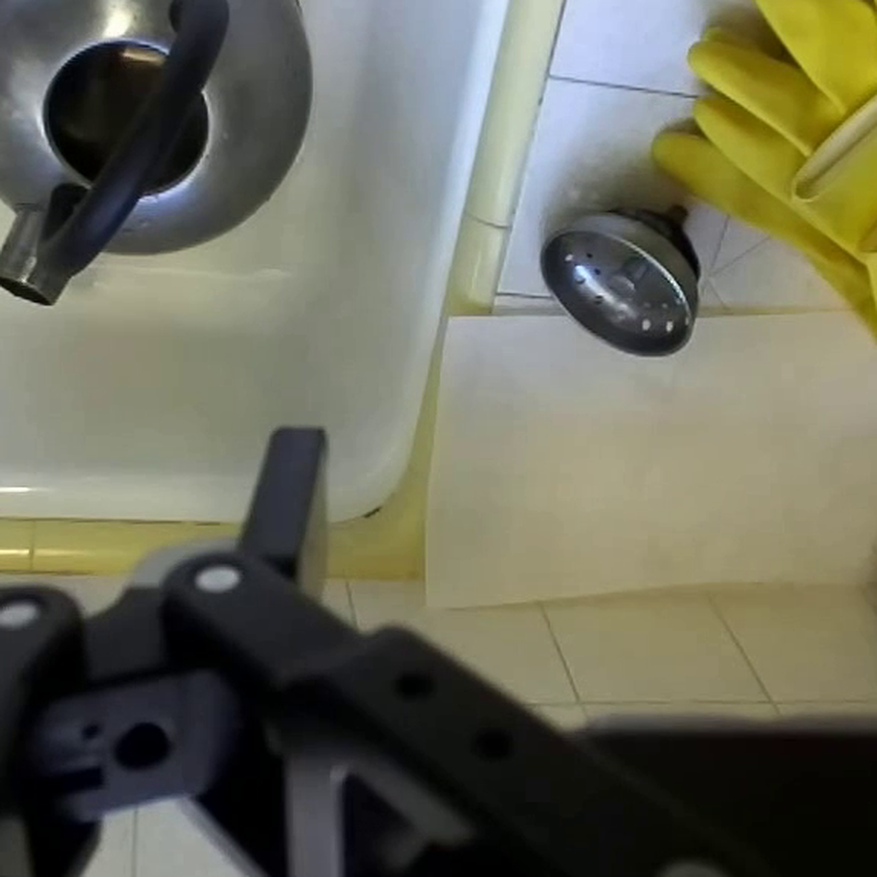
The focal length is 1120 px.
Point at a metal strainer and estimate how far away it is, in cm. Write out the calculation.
Position in the image: (618, 260)
Endpoints: (548, 287), (698, 279)
Span in pixels = √((698 − 548)² + (287 − 279)²) = 150 px
Real span ≈ 7.4 cm
Depth = focal length × real span ÷ span in pixels = 1120 × 7.4 ÷ 150 = 55.3 cm
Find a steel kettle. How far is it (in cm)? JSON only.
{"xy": [80, 34], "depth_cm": 52.1}
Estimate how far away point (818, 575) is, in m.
0.69
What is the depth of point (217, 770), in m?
0.12
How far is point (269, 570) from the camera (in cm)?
11.7
